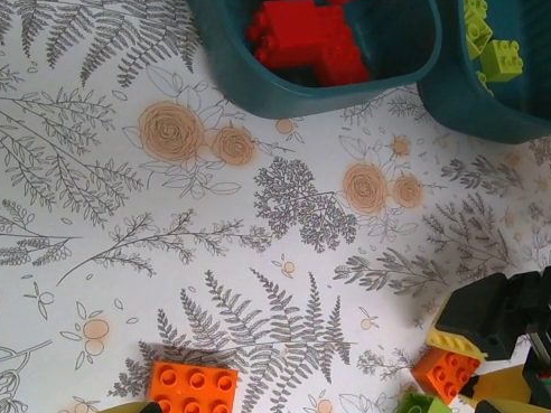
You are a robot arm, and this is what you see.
Question: quick one: does the red lego at pixel (286, 31) move right or left to get to the green brick at pixel (502, 64)?
A. left
B. right
Answer: B. right

Question: The green brick at pixel (502, 64) doesn't move. Which way, right or left, does the separate orange lego at pixel (193, 394) need to travel in the image to reach it?
A. right
B. left
Answer: A. right

Question: Considering only width, is the green brick at pixel (502, 64) too wide to pass between fingers opened to 8 centimetres?
A. No
B. Yes
Answer: A. No

